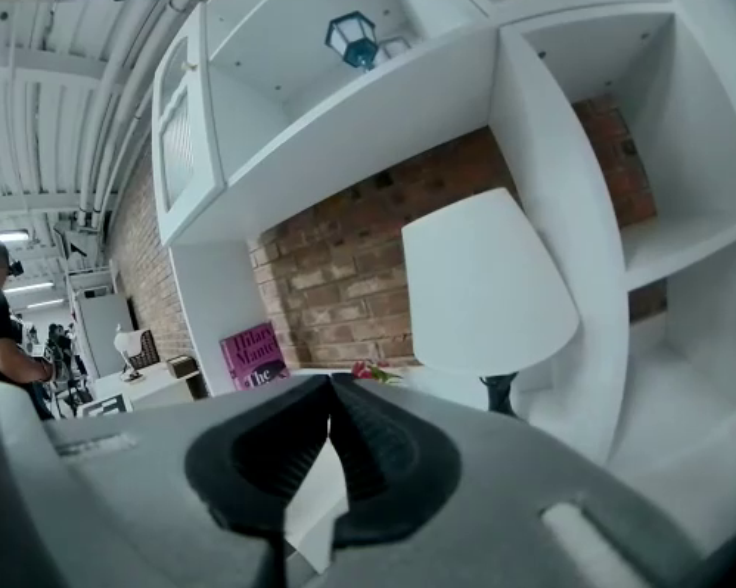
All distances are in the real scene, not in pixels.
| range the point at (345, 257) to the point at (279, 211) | 21 cm |
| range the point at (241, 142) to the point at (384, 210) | 35 cm |
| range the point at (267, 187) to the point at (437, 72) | 30 cm |
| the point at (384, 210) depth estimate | 51 cm |
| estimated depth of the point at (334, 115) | 20 cm |
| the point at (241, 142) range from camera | 31 cm |
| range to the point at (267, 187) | 33 cm |
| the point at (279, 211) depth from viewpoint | 46 cm |
